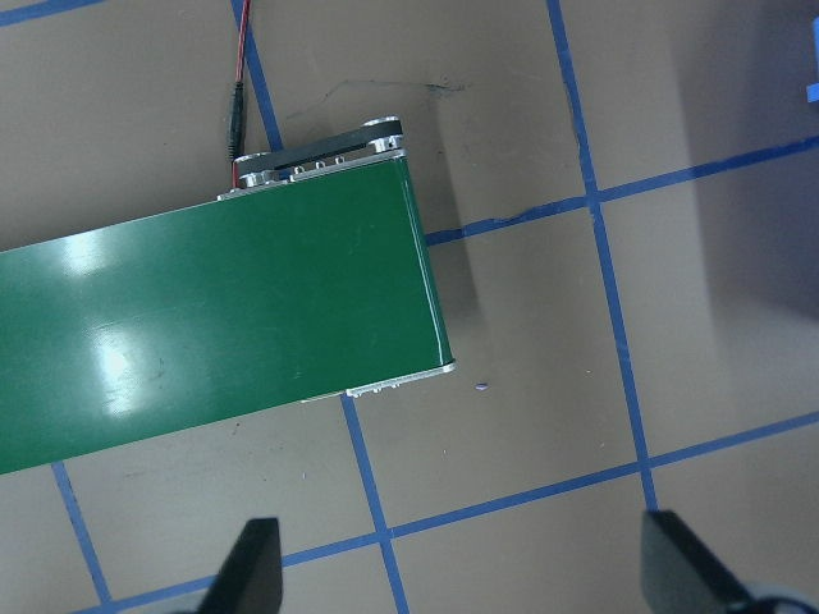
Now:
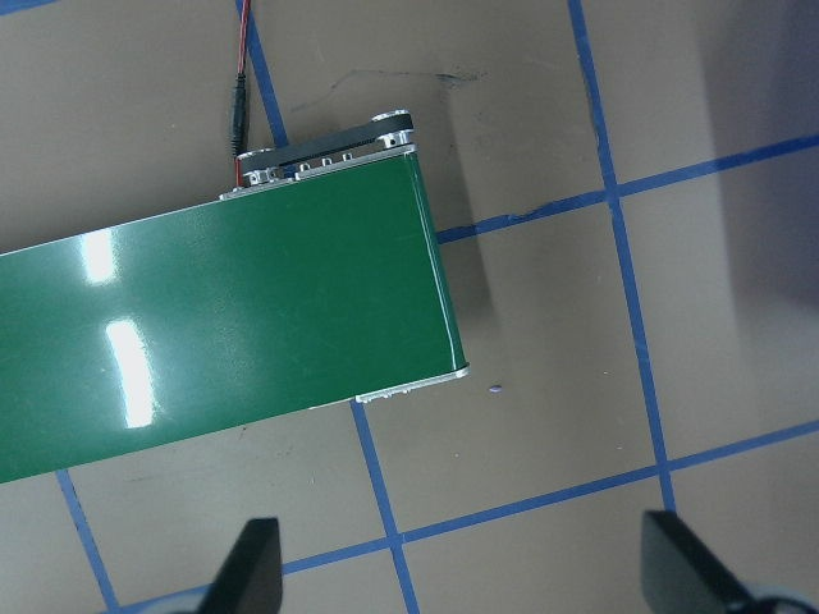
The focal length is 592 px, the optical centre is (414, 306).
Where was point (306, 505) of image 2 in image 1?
[297, 501]
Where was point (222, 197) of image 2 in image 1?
[219, 198]
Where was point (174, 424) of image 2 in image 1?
[168, 416]
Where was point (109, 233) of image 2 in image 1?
[108, 232]
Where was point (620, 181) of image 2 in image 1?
[600, 187]
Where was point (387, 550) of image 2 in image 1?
[376, 545]
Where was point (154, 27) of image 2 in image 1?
[155, 37]
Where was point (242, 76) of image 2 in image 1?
[240, 84]
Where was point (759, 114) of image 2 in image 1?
[732, 124]
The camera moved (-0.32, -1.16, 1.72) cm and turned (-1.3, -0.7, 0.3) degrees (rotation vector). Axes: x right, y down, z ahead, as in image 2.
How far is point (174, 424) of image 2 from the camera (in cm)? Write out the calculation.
Match in image 1: (168, 416)
Lens distortion: small
With the camera's turn undone = (168, 416) rotated by (1.3, 0.7, -0.3) degrees = (178, 403)
Shift in y = 403 - 424 = -21 px
Pixels from centre = 403 - 306 = 97 px
Depth = (focal length × move down - pixels from centre × move ahead) / shift = (592 × (-1.16) - 97 × 1.72) / (-21) = (-686.72 - 166.84) / (-21) = -853.56 / (-21) = 40.6 cm
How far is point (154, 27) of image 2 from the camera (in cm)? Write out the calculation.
Match in image 1: (155, 37)
Lens distortion: small
With the camera's turn undone = (155, 37) rotated by (1.3, 0.7, -0.3) degrees = (159, 23)
Shift in x = 159 - 154 = 5 px, too small to triangulate
Depth by eye ≈ 42.6 cm
